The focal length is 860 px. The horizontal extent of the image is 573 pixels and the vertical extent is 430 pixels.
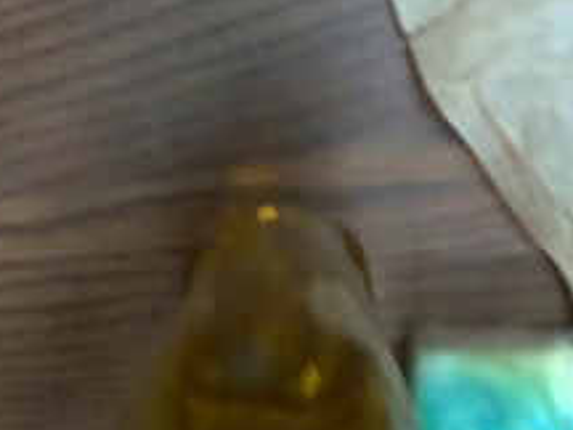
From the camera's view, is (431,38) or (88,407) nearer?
(431,38)

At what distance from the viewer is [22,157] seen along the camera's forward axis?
228 mm

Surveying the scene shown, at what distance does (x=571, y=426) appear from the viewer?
0.20 m

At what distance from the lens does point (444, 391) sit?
0.669 ft

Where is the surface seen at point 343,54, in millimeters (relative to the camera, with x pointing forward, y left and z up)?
(223, -15, 41)

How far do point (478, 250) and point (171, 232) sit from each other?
0.08m

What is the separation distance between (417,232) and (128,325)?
81 mm

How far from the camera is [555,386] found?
0.662ft

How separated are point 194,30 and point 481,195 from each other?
0.09 metres

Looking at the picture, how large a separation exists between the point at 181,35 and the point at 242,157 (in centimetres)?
3.5

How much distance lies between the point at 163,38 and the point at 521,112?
92 millimetres

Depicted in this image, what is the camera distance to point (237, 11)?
0.22 meters

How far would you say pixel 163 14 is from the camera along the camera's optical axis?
22.3cm

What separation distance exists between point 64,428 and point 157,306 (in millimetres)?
43

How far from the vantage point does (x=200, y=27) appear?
22.3 centimetres

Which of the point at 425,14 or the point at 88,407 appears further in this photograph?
the point at 88,407

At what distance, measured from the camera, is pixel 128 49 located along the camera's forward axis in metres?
0.22

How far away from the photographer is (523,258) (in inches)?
8.94

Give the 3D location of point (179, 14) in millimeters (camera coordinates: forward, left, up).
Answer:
(223, 28, 51)

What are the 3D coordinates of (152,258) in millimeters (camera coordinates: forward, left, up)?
(230, 35, -12)
